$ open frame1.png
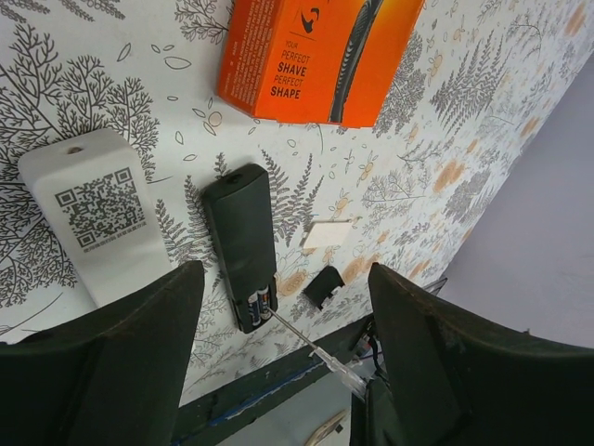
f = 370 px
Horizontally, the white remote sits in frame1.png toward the left.
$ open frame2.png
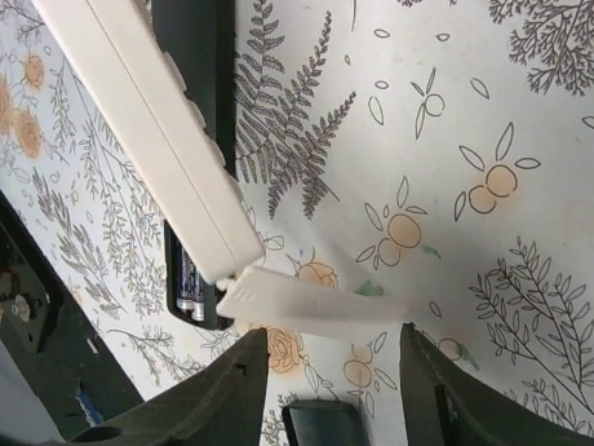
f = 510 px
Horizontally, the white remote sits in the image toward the left.
